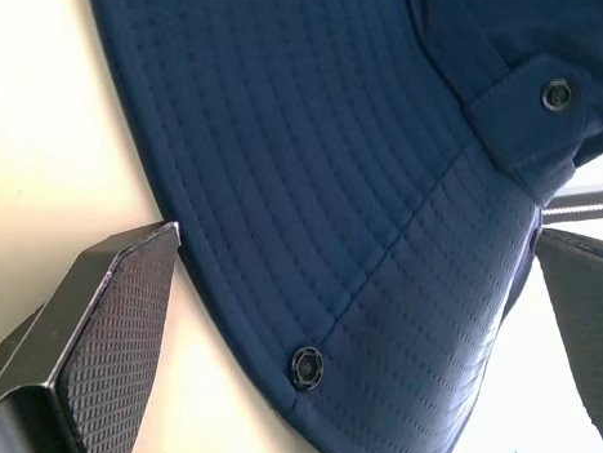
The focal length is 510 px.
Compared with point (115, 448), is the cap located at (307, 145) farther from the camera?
yes
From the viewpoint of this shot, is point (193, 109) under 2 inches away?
no
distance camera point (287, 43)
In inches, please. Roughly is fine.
5 inches
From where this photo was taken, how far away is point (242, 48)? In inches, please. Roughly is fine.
5 inches
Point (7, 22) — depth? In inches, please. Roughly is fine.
4 inches
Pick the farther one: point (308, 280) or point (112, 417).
point (308, 280)
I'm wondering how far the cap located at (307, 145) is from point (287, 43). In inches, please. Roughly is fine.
1 inch
